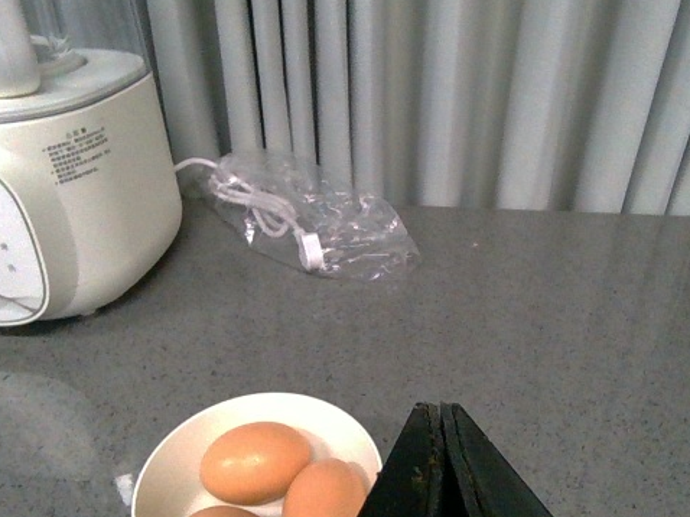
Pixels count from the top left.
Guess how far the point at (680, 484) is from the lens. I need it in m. 0.316
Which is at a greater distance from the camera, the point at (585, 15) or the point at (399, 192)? point at (399, 192)
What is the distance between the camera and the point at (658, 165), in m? 0.606
